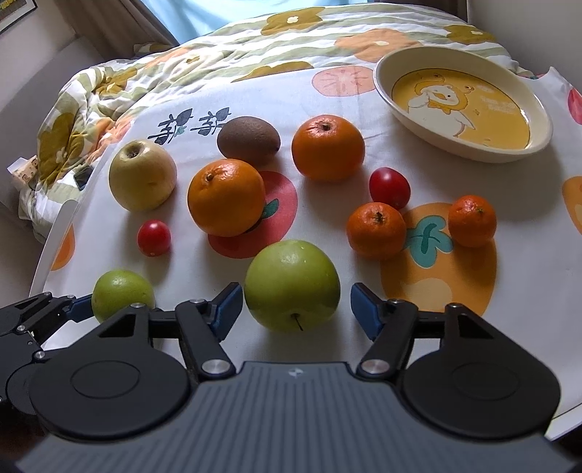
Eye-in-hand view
**Question:** Is the sign of range_to(the red fruit at (389, 186)) minus range_to(the green apple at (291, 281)) negative or positive?
**Answer:** Positive

**Question:** Suppose the green apple is moved to where the red fruit at (389, 186) now sits. Which way does it go in the image, left or right?
**Answer:** Right

**Question:** Taking x to grow rightward, would the offset dx = x_object - x_centre for the red fruit at (389, 186) be positive or negative?
**Answer:** Positive

